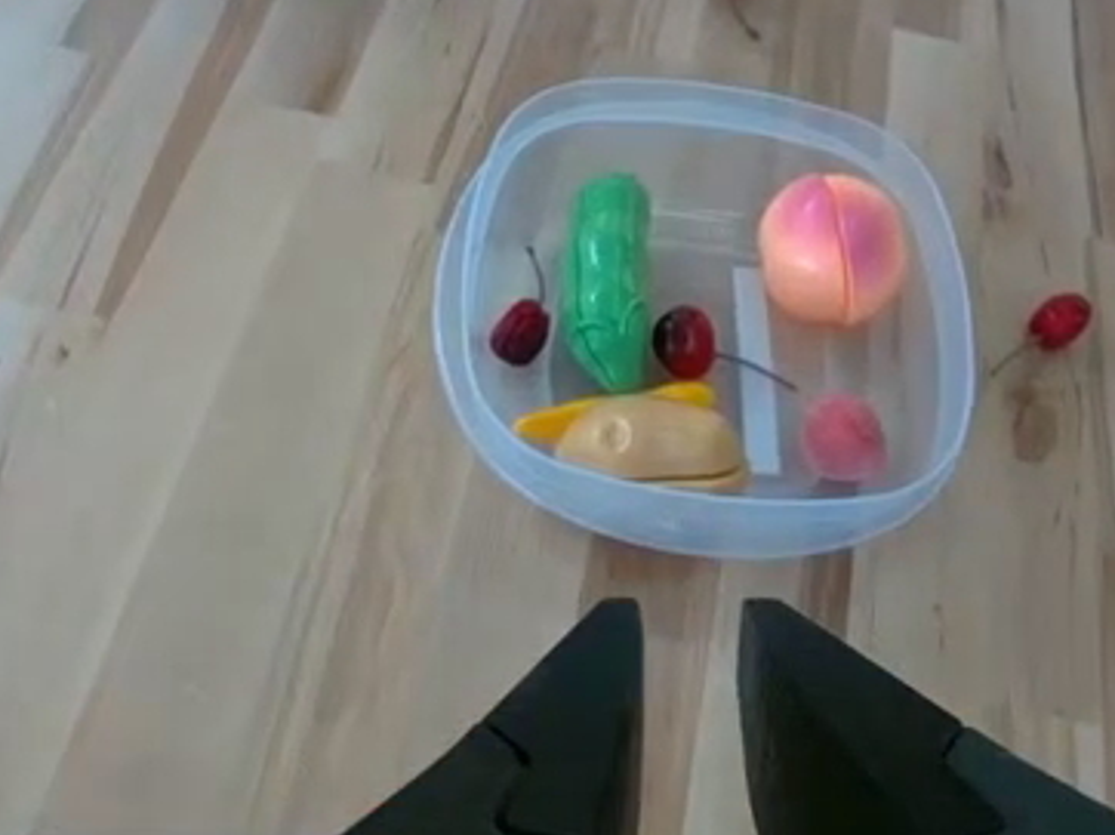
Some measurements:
I'd like to know the width of the peach-coloured ball near [833, 226].
1. 0.08 metres
2. 0.05 metres
2. 0.05 metres
What is the depth value of the peach-coloured ball near [833, 226]?
1. 0.34 metres
2. 0.16 metres
1. 0.34 metres
Between the green pepper near [605, 272] and the peach-coloured ball near [833, 226], what's the distance?
1. 0.03 metres
2. 0.08 metres
3. 0.02 metres
4. 0.05 metres
2. 0.08 metres
